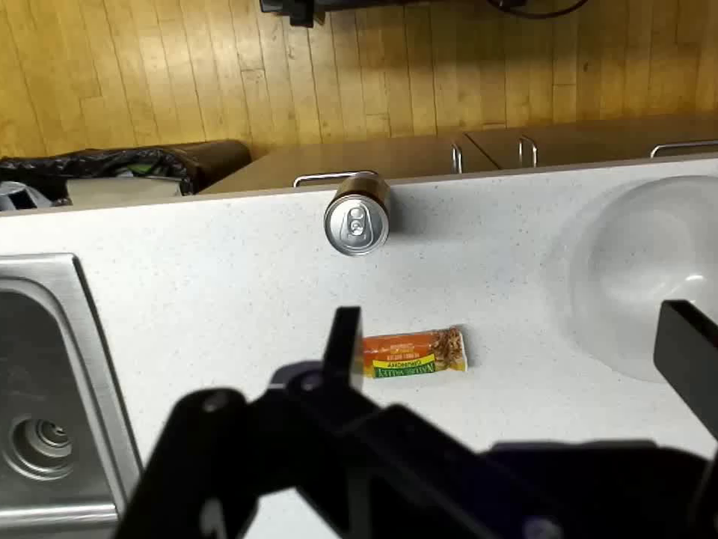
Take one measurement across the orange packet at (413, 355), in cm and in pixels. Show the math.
Physical span ≈ 4.4 cm
Edge pixels: (412, 333), (415, 374)
Span in pixels = √((415 − 412)² + (374 − 333)²) = 41 px
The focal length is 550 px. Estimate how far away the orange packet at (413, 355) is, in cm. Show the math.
Distance = focal length × physical span / span in pixels = 550 × 4.4 / 41 = 59.0 cm
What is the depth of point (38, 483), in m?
0.835
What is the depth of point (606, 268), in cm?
57.8
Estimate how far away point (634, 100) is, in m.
1.368
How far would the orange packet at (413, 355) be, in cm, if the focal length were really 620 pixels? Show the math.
Distance = focal length × physical span / span in pixels = 620 × 4.4 / 41 = 66.5 cm
